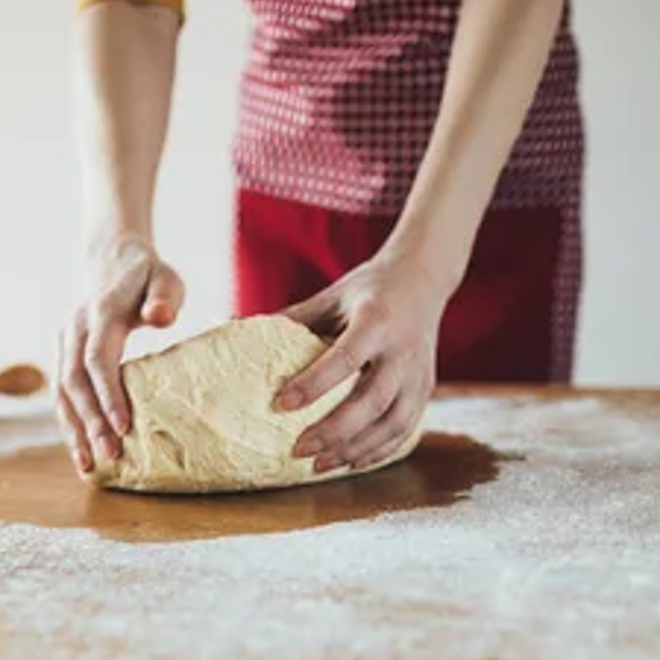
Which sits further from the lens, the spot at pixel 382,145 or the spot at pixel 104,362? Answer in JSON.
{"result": "spot at pixel 382,145"}
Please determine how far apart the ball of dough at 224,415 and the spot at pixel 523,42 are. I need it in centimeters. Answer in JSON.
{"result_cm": 32.6}
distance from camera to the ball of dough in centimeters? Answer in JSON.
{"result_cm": 73.7}
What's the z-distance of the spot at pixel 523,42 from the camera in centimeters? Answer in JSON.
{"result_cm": 82.5}
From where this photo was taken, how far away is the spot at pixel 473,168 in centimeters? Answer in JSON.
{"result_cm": 81.4}
